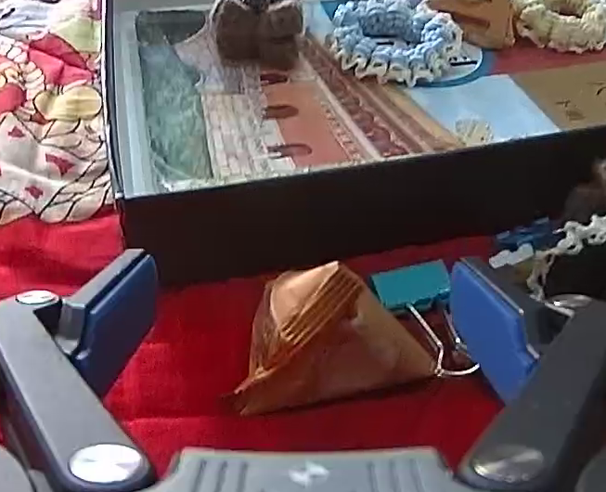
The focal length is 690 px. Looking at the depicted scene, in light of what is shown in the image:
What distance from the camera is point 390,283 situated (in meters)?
0.23

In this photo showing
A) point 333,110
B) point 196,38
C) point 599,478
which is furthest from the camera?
point 196,38

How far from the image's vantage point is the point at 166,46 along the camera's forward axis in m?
0.33

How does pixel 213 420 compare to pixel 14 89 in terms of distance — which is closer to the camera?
pixel 213 420

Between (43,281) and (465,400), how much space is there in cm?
14.3

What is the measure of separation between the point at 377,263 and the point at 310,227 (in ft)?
0.10

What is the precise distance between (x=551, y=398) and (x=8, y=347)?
0.07 metres

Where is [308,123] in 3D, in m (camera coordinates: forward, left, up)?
(0.292, -0.002, 0.052)

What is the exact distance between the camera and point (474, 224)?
0.25 meters

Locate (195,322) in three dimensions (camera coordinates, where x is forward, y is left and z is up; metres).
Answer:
(0.222, 0.035, -0.025)

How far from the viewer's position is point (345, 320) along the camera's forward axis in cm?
18.0

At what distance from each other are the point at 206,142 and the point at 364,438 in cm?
14.2

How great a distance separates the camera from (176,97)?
0.30m

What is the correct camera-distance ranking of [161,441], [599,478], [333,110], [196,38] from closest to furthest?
[599,478] < [161,441] < [333,110] < [196,38]

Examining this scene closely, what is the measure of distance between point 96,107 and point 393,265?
0.16 m

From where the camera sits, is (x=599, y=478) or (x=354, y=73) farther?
(x=354, y=73)

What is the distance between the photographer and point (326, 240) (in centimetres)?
23.4

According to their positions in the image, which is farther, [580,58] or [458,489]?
[580,58]

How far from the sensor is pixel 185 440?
0.625ft

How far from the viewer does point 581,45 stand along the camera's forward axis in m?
0.35

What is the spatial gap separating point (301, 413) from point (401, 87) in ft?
0.58

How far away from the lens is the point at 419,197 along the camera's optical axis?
0.758 feet

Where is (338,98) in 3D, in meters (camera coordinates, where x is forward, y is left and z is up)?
(0.306, -0.016, 0.066)
